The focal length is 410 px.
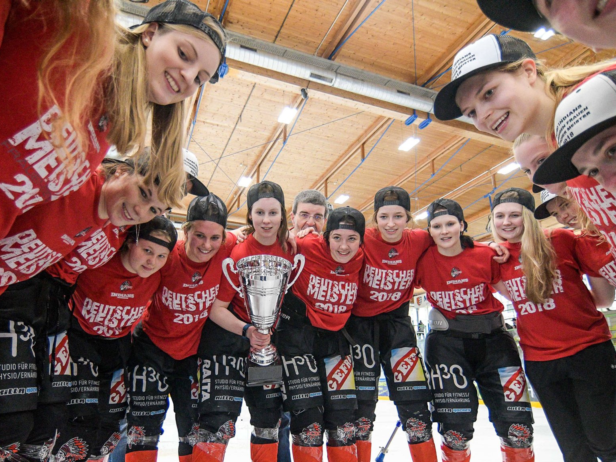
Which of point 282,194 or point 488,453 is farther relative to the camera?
point 488,453

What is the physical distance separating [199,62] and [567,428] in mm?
2576

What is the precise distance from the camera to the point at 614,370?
2311 millimetres

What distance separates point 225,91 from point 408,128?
3679mm

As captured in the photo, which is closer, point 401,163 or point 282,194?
point 282,194

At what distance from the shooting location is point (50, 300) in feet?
6.39

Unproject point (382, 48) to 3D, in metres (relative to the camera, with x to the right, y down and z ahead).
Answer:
(1.08, -2.68, 6.10)

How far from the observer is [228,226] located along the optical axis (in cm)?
1349

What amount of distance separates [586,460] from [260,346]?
1.81 meters

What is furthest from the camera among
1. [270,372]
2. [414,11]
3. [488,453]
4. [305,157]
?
[305,157]

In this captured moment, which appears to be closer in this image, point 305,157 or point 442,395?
point 442,395

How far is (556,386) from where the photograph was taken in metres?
2.40

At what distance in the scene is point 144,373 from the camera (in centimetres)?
250

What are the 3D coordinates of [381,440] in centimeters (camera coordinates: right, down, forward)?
(73, 210, 417)

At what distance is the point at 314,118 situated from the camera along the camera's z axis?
786 cm

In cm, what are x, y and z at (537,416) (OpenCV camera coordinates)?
(295, 240, 552)

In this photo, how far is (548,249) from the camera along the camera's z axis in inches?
99.5

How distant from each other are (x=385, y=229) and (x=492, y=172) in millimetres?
7989

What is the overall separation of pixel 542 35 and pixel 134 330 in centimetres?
554

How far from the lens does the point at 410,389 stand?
8.63 ft

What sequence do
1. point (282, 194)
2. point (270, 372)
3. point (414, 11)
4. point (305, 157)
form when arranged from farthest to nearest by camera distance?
1. point (305, 157)
2. point (414, 11)
3. point (282, 194)
4. point (270, 372)

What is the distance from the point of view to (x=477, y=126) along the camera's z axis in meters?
1.86

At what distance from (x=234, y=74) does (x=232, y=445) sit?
455 centimetres
